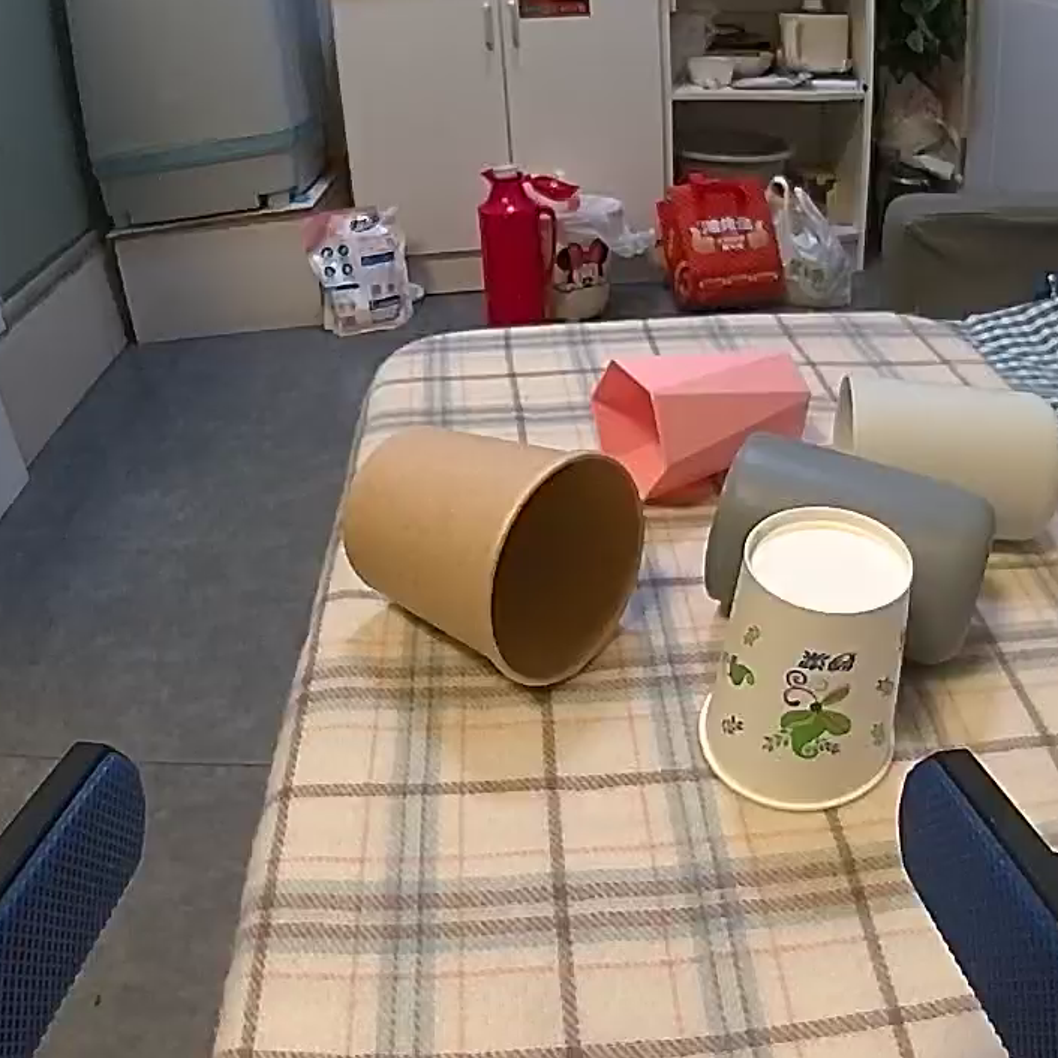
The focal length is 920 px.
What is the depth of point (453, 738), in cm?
32.8
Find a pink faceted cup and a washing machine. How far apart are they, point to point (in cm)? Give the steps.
Pink faceted cup: at (702, 420), depth ≈ 42.5 cm
Washing machine: at (188, 36), depth ≈ 168.1 cm
Difference in the image plane ≈ 120.9 cm
Depth difference = 168.1 - 42.5 = 125.6 cm
Distance = √(difference in the image plane² + depth difference²) = √(120.9² + 125.6²) = 174.3 cm
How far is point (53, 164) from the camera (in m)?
1.718
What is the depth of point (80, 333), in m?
1.837
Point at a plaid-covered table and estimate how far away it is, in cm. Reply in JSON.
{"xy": [628, 1039], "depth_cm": 22.6}
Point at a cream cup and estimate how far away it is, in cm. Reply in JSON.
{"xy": [952, 433], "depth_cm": 36.8}
